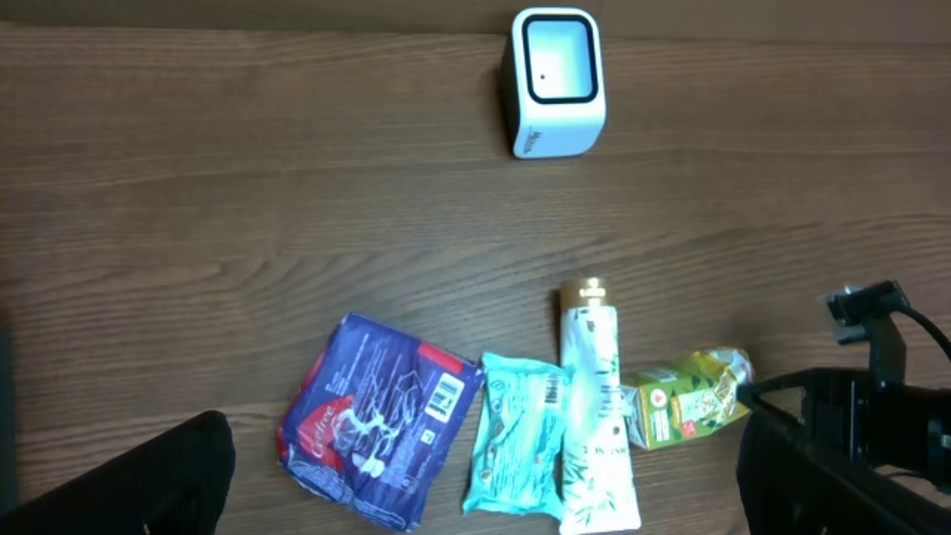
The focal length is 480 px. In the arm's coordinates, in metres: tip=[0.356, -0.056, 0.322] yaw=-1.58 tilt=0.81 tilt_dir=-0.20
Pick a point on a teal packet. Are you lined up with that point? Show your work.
Teal packet: pixel (516, 448)
Going straight down, the gripper lands at: (402, 438)
Offset right in the image ≈ 0.093 m
Offset up in the image ≈ -0.006 m
Image right, in the arm's axes = (cos(yaw), sin(yaw)) = (cos(-1.58), sin(-1.58)) = (-0.009, -1.000)
Image up, in the arm's axes = (-sin(yaw), cos(yaw)) = (1.000, -0.009)
Move = offset right · image right + offset up · image up = 0.093 · (-0.009, -1.000) + (-0.006) · (1.000, -0.009) = (-0.007, -0.093) m
Goal = tip + move = (0.356, -0.056) + (-0.007, -0.093) = (0.349, -0.149) m
Length of the move = √((-0.007)² + (-0.093)²) = 0.093 m
Lined up (within 0.02 m)? 0.093 ≥ 0.02, so no
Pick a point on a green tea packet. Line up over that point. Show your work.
Green tea packet: pixel (681, 401)
Going straight down, the gripper lands at: (402, 438)
Offset right in the image ≈ 0.231 m
Offset up in the image ≈ 0.030 m
Image right, in the arm's axes = (cos(yaw), sin(yaw)) = (cos(-1.58), sin(-1.58)) = (-0.009, -1.000)
Image up, in the arm's axes = (-sin(yaw), cos(yaw)) = (1.000, -0.009)
Move = offset right · image right + offset up · image up = 0.231 · (-0.009, -1.000) + 0.030 · (1.000, -0.009) = (0.028, -0.231) m
Goal = tip + move = (0.356, -0.056) + (0.028, -0.231) = (0.384, -0.287) m
Length of the move = √(0.028² + (-0.231)²) = 0.233 m
Lined up already (within 0.02 m)? 0.233 ≥ 0.02, so no
